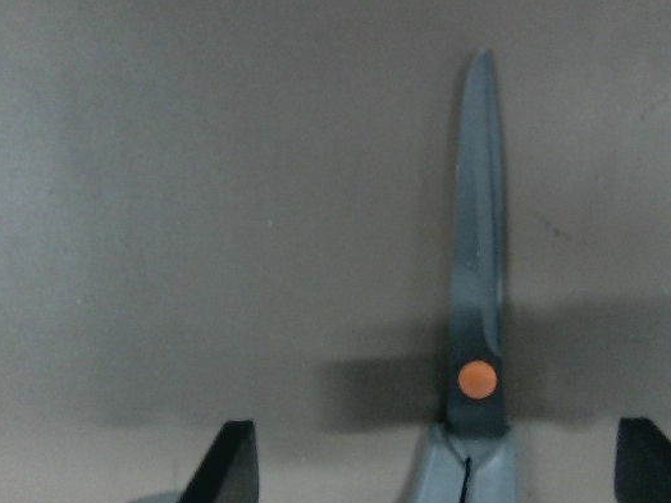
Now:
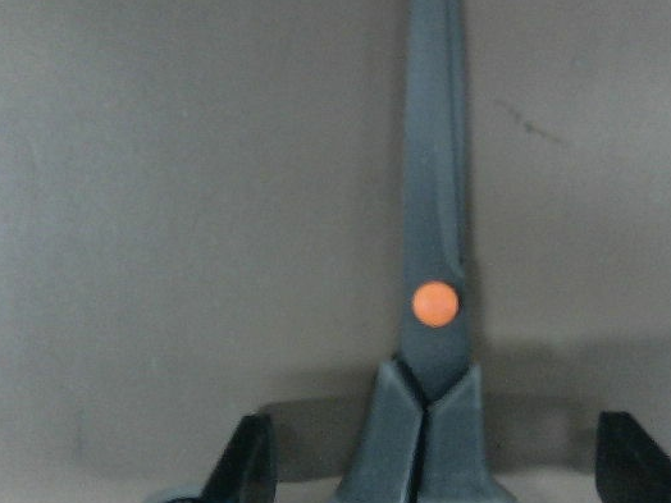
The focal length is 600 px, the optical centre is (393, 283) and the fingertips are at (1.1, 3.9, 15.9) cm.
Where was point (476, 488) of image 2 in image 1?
out of view
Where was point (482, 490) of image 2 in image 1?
out of view
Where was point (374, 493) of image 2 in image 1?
out of view
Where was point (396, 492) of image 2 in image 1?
out of view
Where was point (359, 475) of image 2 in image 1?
out of view
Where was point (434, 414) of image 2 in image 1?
[475, 469]
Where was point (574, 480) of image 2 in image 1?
out of view
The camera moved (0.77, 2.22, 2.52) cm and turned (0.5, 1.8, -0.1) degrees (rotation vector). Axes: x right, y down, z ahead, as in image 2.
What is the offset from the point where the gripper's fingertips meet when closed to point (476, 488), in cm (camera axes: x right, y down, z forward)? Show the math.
In image 1: out of view, so can't triangulate
Depth ≈ 14.0 cm
Right of the camera = (x - centre x) × depth / focal length = (476 - 393) × 14.0 / 600 = 1.9 cm
Down from the camera = (y - centre y) × depth / focal length = (488 - 283) × 14.0 / 600 = 4.8 cm
Offset = (right, down, depth) - fingertips = (1.9, 4.8, 14.0) - (1.1, 3.9, 15.9) = (0.8, 0.9, -1.9) cm
If I closed now, would that point be between the fingertips? yes
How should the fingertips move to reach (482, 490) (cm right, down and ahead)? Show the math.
In image 1: out of view, so can't triangulate
Depth ≈ 14.1 cm
Right of the camera = (x - centre x) × depth / focal length = (482 - 393) × 14.1 / 600 = 2.1 cm
Down from the camera = (y - centre y) × depth / focal length = (490 - 283) × 14.1 / 600 = 4.9 cm
Offset = (right, down, depth) - fingertips = (2.1, 4.9, 14.1) - (1.1, 3.9, 15.9) = (1.0, 1.0, -1.8) cm
If I closed now, would that point be between the fingertips? yes
